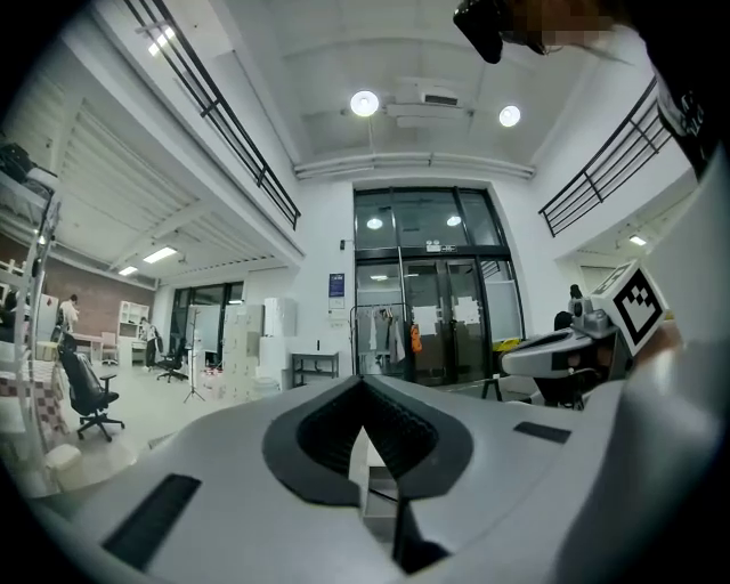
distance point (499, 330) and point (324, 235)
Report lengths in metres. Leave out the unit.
4.07
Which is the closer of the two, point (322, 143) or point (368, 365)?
point (368, 365)
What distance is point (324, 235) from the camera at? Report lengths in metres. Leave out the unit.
3.39
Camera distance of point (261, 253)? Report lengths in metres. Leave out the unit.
3.17
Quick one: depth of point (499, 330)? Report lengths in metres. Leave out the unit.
2.89
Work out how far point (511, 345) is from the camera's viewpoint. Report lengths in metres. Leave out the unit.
2.60
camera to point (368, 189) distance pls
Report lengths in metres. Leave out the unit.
3.94
